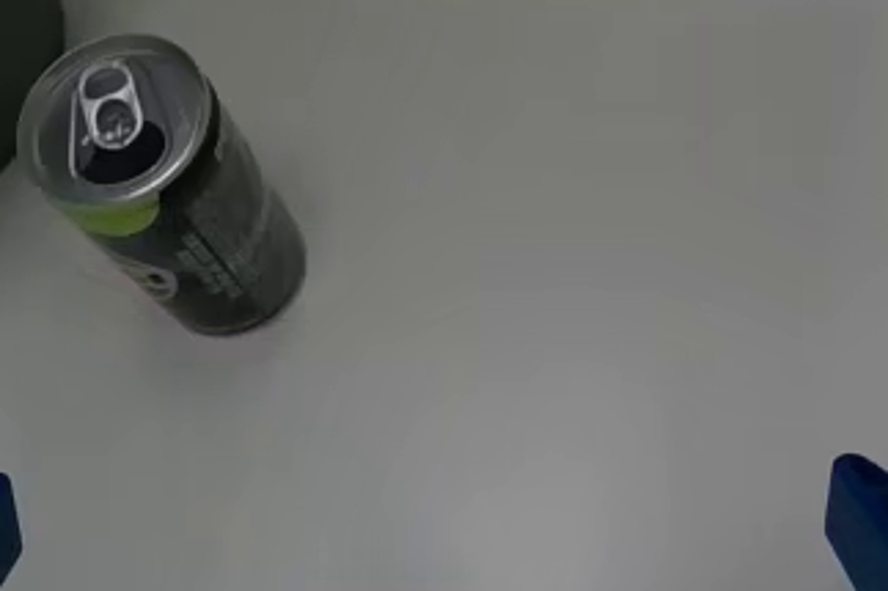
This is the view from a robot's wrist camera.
**Can you estimate how wide the can actually is, in centimetres? No need to be exact. Answer in JSON.**
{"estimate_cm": 5}

